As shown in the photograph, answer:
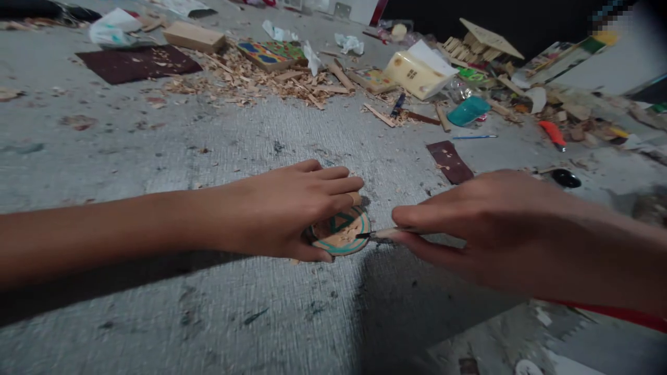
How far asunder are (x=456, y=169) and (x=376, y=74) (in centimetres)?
33.2

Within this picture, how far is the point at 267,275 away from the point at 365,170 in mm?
204

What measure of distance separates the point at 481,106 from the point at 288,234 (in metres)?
0.496

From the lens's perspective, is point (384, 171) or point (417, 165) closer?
point (384, 171)

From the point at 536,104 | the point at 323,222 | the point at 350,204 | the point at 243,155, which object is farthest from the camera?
the point at 536,104

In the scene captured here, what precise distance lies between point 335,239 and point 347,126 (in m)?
0.244

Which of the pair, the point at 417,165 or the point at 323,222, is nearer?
the point at 323,222

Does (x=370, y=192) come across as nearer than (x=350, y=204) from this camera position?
No

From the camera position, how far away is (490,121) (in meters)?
0.468

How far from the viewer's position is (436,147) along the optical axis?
331 millimetres

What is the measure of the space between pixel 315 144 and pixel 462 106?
14.62 inches

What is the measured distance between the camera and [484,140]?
0.408 m

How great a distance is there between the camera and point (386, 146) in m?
0.299

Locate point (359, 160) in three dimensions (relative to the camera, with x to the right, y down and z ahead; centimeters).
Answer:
(2.9, -5.2, 26.5)

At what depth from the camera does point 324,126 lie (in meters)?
0.280

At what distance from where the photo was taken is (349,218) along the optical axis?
7.69 inches

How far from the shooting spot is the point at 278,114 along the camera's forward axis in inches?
10.52

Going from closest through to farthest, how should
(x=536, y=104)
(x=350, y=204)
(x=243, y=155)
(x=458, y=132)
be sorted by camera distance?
(x=350, y=204)
(x=243, y=155)
(x=458, y=132)
(x=536, y=104)

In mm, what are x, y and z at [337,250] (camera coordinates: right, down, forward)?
(-4, 91, 175)

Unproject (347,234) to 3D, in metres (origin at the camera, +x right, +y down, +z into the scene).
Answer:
(0.006, 0.073, 0.188)

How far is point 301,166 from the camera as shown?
16.8 cm

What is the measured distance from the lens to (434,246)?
11.7cm

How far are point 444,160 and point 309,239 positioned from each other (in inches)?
11.83
